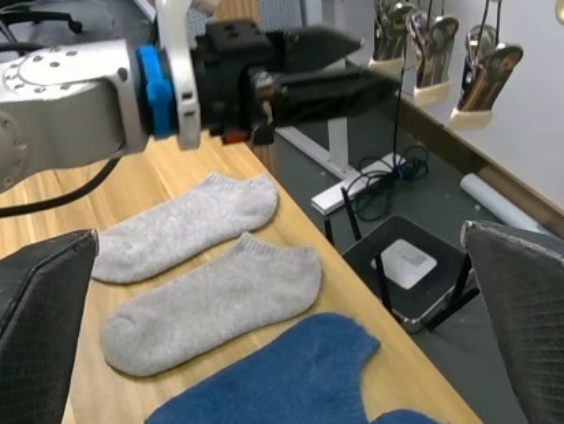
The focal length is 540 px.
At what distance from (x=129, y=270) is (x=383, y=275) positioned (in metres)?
0.735

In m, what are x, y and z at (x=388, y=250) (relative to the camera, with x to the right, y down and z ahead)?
(0.236, 0.089, 1.225)

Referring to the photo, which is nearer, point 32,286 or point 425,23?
point 32,286

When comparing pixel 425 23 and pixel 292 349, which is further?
pixel 292 349

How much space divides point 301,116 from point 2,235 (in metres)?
0.369

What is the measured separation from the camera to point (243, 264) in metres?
0.448

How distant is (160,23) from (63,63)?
0.051m

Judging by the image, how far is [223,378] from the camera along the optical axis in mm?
373

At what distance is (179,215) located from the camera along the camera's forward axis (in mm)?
500

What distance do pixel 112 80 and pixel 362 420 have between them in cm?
25.7

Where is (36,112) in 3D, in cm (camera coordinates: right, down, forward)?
(-11.0, -4.4, 22.7)

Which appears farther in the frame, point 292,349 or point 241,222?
point 241,222

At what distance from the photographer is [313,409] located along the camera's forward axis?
356mm

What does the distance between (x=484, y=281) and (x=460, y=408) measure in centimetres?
28.4

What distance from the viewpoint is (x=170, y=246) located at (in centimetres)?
46.9

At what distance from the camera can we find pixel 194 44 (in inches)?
10.34

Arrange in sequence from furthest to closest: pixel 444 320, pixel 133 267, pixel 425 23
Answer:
pixel 444 320
pixel 133 267
pixel 425 23

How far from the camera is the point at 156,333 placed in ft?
1.301

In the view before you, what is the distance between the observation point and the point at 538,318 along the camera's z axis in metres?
0.085

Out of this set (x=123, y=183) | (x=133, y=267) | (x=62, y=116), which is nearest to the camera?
(x=62, y=116)

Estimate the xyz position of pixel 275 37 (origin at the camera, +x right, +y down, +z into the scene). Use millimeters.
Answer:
(-4, -96, 292)

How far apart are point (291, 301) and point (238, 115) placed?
0.188 metres

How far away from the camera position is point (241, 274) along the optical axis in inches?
17.38
